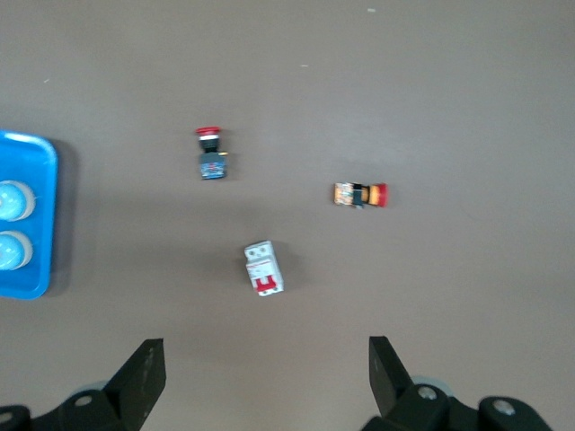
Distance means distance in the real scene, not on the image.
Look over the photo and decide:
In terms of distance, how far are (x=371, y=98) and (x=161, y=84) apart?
32.7cm

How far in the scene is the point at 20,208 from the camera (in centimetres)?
54.1

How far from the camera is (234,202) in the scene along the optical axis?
560 millimetres

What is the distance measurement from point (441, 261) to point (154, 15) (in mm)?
592

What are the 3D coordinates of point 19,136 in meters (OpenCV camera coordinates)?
(-0.408, -0.121, 0.519)

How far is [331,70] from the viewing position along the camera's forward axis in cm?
53.0

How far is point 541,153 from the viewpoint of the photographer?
21.16 inches

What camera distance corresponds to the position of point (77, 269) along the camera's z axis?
0.581 metres

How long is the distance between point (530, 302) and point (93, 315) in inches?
28.92

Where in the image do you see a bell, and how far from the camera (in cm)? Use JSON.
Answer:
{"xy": [11, 250], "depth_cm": 54.4}

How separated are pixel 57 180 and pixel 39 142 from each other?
67 mm

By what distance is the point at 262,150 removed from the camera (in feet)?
1.796

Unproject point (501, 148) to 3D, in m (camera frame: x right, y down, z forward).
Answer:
(0.331, -0.107, 0.538)

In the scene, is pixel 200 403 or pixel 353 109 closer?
pixel 353 109

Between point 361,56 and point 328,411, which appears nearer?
point 361,56

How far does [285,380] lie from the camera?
0.598m

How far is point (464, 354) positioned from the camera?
0.583 metres
